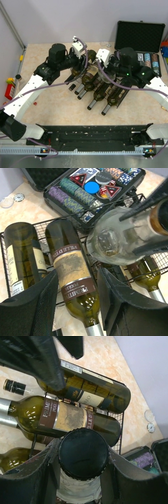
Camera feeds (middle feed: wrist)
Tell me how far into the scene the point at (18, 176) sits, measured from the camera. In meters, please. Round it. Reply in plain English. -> Relative to the camera, the point at (18, 176) sits at a depth of 0.57 meters.
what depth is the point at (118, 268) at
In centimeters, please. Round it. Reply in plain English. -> From the lens, the point at (118, 268) is about 39 centimeters away.
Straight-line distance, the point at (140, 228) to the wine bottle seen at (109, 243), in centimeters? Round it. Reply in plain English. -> The point at (140, 228) and the wine bottle seen at (109, 243) are 6 centimeters apart.
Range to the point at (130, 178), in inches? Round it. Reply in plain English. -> In camera coordinates, the point at (130, 178) has a depth of 21 inches.
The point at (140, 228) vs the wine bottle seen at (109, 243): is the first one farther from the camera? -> No.
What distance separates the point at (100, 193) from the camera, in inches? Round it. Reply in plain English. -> The point at (100, 193) has a depth from the camera of 20 inches.
